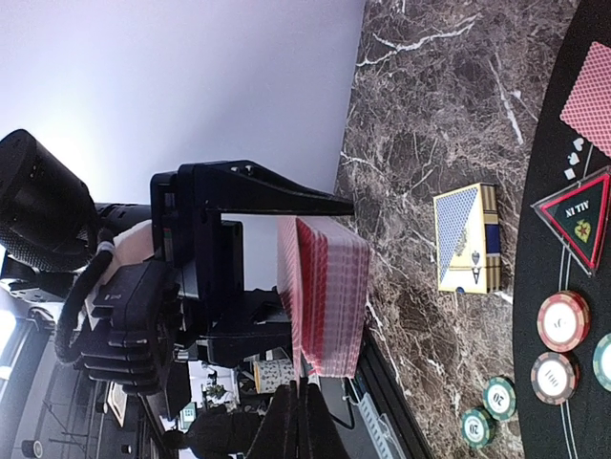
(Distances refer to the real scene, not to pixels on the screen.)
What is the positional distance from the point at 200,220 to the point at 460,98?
0.27 meters

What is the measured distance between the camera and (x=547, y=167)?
0.18 metres

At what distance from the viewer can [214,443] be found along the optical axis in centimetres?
220.6

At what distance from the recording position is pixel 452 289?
268 mm

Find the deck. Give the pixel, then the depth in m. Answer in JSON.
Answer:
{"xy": [336, 296], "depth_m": 0.122}

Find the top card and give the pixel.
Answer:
(289, 287)

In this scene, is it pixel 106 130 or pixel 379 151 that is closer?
pixel 379 151

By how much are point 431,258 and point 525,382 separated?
6.61 inches

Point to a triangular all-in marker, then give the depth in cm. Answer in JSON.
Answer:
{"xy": [578, 218], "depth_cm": 15.7}

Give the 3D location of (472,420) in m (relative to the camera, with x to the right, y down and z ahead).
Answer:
(0.159, 0.172, 0.233)

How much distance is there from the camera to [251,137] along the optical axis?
57.6 cm

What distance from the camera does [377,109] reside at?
0.44 m

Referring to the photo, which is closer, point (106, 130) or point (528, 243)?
point (528, 243)

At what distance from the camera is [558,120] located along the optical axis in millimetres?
169

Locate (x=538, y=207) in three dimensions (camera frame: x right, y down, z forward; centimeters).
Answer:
(17.1, -1.6, 18.8)

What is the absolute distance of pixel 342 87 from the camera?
556 mm

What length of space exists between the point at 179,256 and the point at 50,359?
457.6 centimetres

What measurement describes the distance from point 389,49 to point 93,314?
451 mm

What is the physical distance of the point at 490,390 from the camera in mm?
226

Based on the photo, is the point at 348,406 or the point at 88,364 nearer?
the point at 88,364
